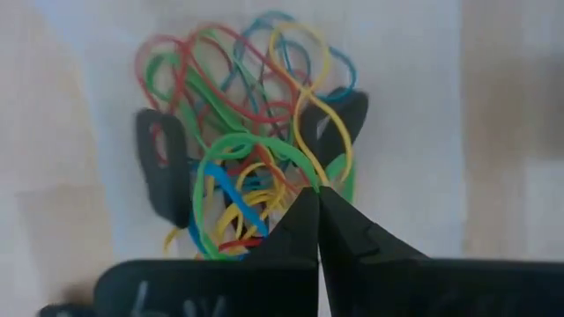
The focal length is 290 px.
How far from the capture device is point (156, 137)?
134 mm

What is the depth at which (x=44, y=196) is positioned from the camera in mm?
161

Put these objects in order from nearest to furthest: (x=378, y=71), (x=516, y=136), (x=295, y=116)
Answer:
1. (x=295, y=116)
2. (x=378, y=71)
3. (x=516, y=136)

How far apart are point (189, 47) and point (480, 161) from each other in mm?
208

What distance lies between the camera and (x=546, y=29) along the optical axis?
7.75 inches

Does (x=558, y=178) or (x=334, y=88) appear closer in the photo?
(x=334, y=88)

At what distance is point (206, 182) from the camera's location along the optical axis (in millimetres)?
149

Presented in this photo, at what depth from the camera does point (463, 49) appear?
189 mm

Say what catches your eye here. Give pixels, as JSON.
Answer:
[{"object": "green rubber band", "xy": [231, 150]}]

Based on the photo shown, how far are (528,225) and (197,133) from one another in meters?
0.248

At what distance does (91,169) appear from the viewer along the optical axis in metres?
0.163

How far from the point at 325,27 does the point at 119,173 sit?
15.0 centimetres

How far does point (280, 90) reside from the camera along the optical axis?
16.3 cm

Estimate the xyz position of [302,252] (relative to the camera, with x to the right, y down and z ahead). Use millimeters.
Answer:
(5, 20, 60)

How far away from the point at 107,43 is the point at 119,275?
6.46 inches

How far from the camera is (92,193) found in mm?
164

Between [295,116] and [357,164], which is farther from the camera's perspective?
[357,164]

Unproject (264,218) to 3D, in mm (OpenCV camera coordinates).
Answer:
(-9, 32, 151)
